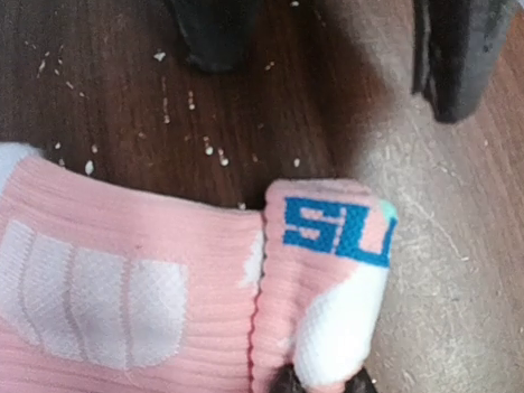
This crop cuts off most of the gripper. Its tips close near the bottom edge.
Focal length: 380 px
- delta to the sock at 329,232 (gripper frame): 1 mm right, 42 mm up, 11 mm forward
